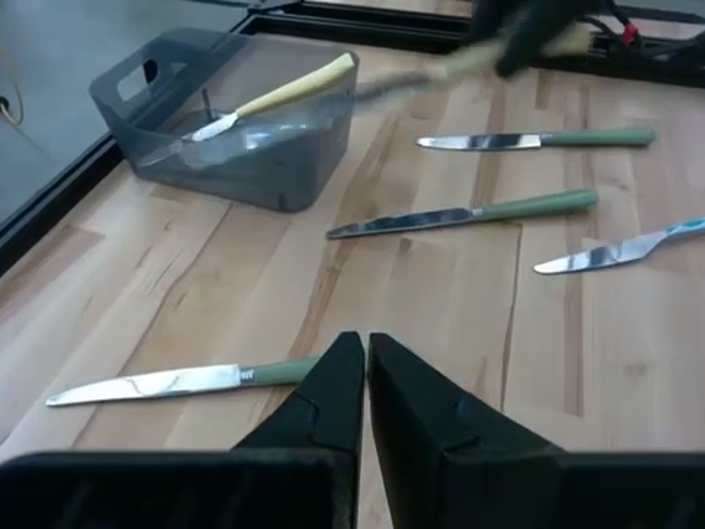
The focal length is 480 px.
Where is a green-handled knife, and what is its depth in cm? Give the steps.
Position in the image: (550, 204)
Edge pixels: (326, 236), (598, 197)
Span in pixels = sqrt((598 - 326)^2 + (236 - 197)^2) = 275 px
True span: about 22.2 cm
Depth = focal length * true span / span in pixels = 480 * 22.2 / 275 = 38.7 cm
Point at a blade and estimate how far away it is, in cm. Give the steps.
Position in the image: (218, 376)
Edge pixels: (50, 397), (239, 375)
Span in pixels = sqrt((239 - 50)^2 + (397 - 375)^2) = 190 px
True span: about 11.5 cm
Depth = focal length * true span / span in pixels = 480 * 11.5 / 190 = 29.1 cm
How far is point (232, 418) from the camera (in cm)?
27.3
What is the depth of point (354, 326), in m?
0.31
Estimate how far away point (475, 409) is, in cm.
6.9
